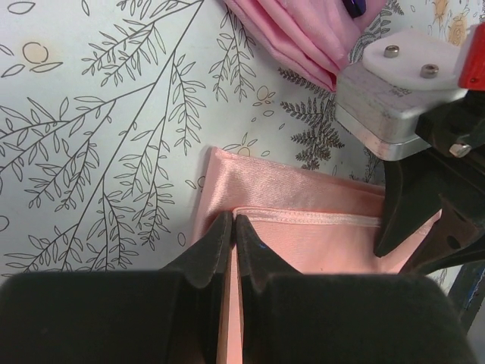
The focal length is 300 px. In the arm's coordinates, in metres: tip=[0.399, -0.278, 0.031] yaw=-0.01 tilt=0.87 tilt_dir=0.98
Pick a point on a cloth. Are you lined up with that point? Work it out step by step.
Cloth: pixel (311, 36)
Going straight down, the gripper lands at: (223, 215)
Offset right in the image ~ 0.030 m
Offset up in the image ~ 0.087 m
Image right, in the arm's axes = (cos(yaw), sin(yaw)) = (cos(-0.01), sin(-0.01)) = (1.000, -0.010)
Image up, in the arm's axes = (-sin(yaw), cos(yaw)) = (0.010, 1.000)
Move = offset right * image right + offset up * image up = 0.030 * (1.000, -0.010) + 0.087 * (0.010, 1.000) = (0.031, 0.087) m
Target = tip + move = (0.399, -0.278) + (0.031, 0.087) = (0.430, -0.191) m
Distance to move = sqrt(0.031**2 + 0.087**2) = 0.092 m
Lined up (within 0.02 m)? 0.092 >= 0.02, so no
